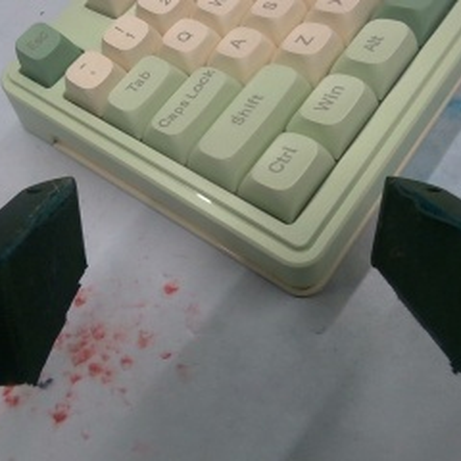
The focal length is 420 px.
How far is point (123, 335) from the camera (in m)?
0.13
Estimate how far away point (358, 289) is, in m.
0.12
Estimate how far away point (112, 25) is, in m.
0.14
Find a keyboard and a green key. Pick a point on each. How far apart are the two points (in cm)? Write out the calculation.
Keyboard: at (248, 108), depth ≈ 12.0 cm
Green key: at (47, 52), depth ≈ 14.6 cm
Difference across the image ≈ 7.4 cm
Depth difference = 14.6 - 12.0 = 2.6 cm
Distance = √(difference across the image² + depth difference²) = √(7.4² + 2.6²) = 7.8 cm
